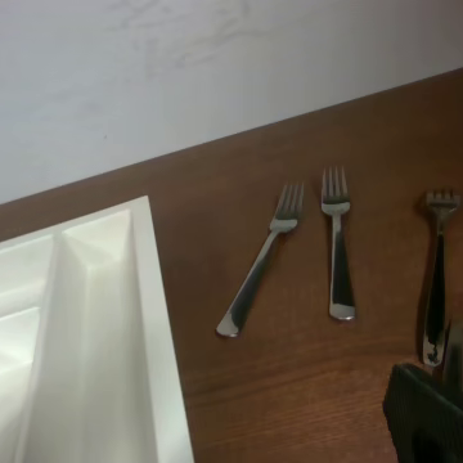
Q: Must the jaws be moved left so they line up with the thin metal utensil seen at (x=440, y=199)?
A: no
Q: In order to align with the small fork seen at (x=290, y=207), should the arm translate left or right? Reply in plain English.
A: That's right.
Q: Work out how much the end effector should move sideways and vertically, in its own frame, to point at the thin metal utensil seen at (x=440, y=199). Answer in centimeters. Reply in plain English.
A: The gripper should go 22.9 centimeters right and 5.8 centimeters down.
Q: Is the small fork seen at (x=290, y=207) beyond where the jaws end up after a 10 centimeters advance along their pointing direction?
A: yes
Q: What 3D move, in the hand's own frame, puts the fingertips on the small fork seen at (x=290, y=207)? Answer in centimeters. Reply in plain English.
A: Measured from the fingertips in the gripper's own frame, the small fork seen at (x=290, y=207) lies 10.7 centimeters right, 8.3 centimeters down and 32.1 centimeters forward.
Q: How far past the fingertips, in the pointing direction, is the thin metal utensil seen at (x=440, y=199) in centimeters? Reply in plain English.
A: About 27.7 centimeters, forward only.
